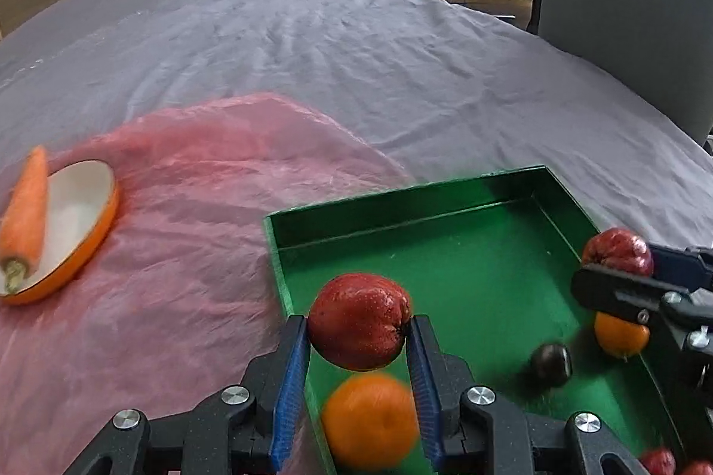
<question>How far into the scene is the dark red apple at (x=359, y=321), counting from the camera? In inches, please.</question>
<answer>4.2 in.</answer>
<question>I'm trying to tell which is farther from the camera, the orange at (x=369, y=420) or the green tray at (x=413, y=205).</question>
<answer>The green tray.</answer>
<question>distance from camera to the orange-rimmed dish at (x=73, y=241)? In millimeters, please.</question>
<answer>242 mm.</answer>
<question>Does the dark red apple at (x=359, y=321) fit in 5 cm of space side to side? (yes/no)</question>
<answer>Yes.</answer>
